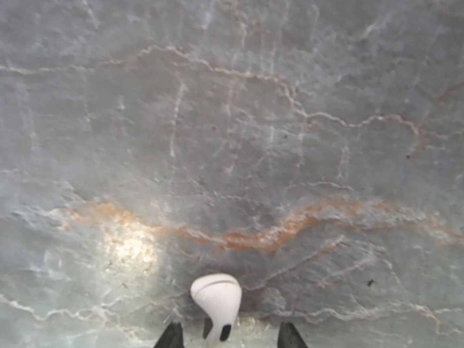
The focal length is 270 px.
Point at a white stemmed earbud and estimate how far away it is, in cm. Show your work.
Pixel: (216, 291)
Opposite edges: (211, 274), (228, 337)
Apparent span = sqrt((228 - 211)^2 + (337 - 274)^2) = 65 px
True span ≈ 2.4 cm
Distance from the camera = focal length * true span / apparent span = 270 * 2.4 / 65 = 10.0 cm
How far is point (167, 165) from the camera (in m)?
0.09
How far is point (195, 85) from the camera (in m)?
0.09
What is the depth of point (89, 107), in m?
0.09
